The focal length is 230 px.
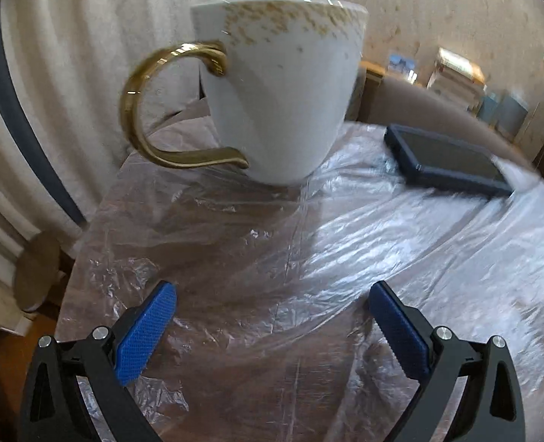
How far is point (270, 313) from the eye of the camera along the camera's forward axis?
10.8 cm

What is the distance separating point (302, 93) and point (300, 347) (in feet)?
0.40

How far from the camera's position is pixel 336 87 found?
0.10m

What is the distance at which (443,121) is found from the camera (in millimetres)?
701

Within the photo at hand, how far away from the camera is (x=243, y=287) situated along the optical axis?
0.12 m

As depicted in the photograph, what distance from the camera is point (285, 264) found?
0.12m

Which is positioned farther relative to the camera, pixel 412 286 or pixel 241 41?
pixel 412 286

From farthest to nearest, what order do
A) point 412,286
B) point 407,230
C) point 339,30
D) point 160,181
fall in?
point 160,181 > point 407,230 > point 412,286 > point 339,30

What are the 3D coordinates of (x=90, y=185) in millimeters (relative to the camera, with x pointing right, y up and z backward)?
(-878, 174, -862)

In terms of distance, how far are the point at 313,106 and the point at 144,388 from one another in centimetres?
16.7

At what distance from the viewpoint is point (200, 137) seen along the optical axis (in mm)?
189

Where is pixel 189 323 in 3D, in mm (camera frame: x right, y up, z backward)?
(-41, -51, -103)

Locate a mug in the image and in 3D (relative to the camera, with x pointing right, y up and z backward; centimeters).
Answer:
(281, 88), at (0.4, 6.1, -9.4)

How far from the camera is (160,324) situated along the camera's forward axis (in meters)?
0.09

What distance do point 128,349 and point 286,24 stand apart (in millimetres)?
137

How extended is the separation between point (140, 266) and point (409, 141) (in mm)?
230

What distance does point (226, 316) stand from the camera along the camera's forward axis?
0.11 metres

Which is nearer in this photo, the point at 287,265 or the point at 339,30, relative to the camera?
the point at 339,30
